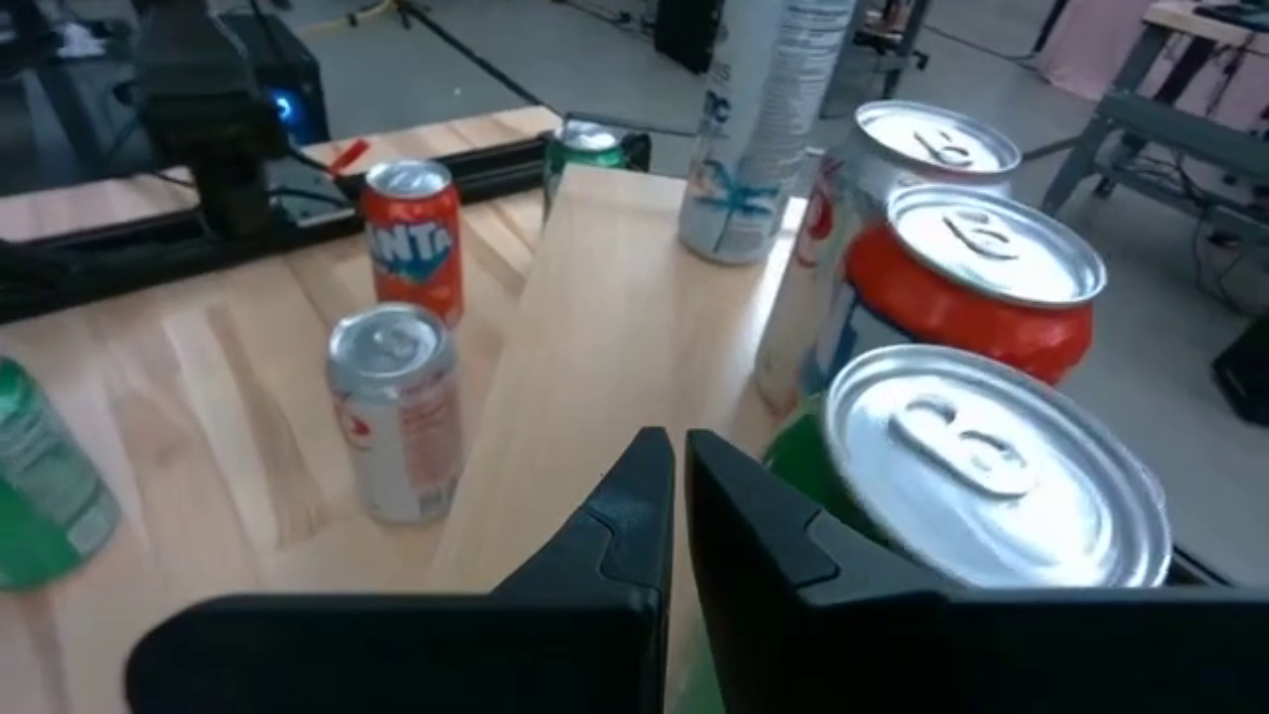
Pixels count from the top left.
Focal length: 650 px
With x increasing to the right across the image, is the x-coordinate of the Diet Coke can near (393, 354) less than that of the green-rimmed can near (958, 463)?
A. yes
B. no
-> A.
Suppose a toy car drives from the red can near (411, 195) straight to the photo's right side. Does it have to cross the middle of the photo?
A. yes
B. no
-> A.
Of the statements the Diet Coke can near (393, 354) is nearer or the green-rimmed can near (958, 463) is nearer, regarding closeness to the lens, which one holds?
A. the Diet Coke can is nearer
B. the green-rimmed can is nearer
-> B.
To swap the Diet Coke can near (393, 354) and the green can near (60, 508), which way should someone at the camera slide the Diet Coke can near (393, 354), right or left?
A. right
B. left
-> B.
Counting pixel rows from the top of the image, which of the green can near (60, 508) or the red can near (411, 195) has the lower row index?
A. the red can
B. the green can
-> A.
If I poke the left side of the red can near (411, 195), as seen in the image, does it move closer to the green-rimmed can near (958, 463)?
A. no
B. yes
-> B.
